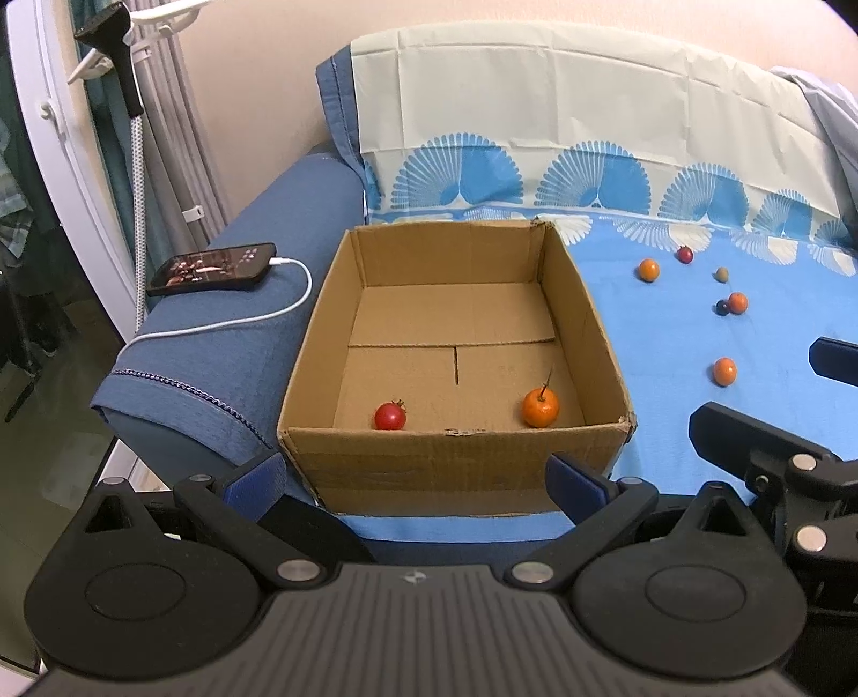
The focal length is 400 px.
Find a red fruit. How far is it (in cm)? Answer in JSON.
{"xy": [390, 416], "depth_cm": 38.7}
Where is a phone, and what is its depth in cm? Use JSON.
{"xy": [212, 268], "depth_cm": 40.0}
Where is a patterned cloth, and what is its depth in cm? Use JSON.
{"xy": [590, 134], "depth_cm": 65.7}
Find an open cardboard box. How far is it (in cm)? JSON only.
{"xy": [456, 467], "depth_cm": 30.3}
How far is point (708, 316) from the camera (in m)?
0.514
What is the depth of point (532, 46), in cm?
57.4
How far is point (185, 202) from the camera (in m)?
0.743
